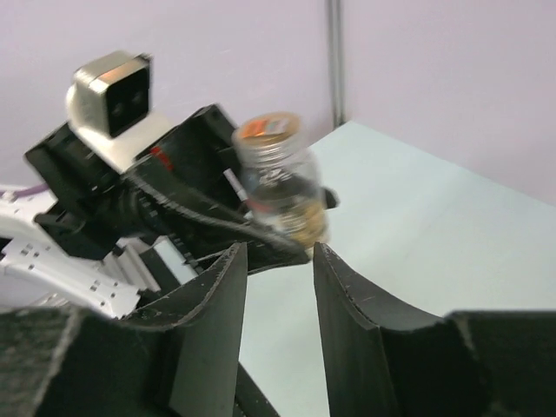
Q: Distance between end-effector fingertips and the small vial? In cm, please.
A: Something like 7 cm.
